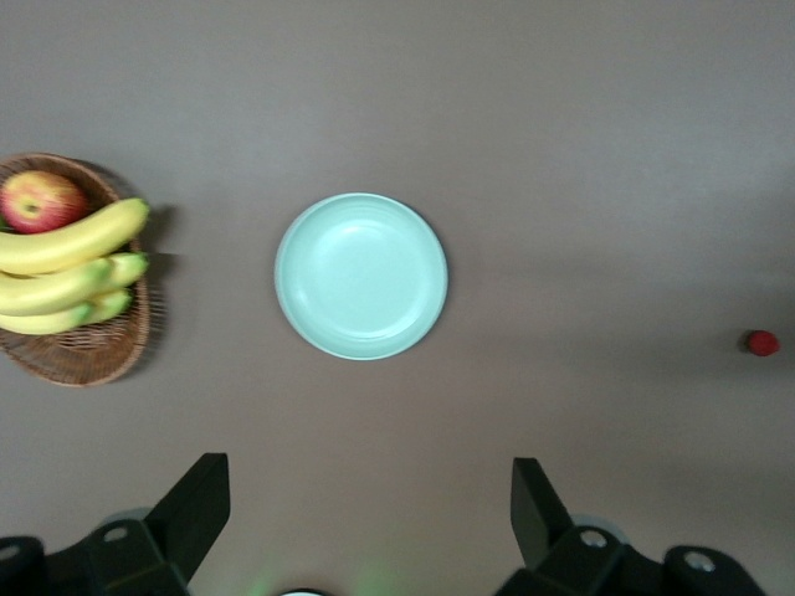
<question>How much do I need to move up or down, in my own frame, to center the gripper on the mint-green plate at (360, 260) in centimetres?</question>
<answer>7.7 cm up</answer>
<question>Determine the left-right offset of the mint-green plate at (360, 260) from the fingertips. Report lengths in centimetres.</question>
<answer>3.9 cm left</answer>
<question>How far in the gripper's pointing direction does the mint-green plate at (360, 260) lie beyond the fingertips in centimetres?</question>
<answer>42.4 cm</answer>
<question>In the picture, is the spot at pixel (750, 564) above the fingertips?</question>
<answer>no</answer>
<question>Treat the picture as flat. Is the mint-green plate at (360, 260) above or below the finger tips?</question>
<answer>above</answer>
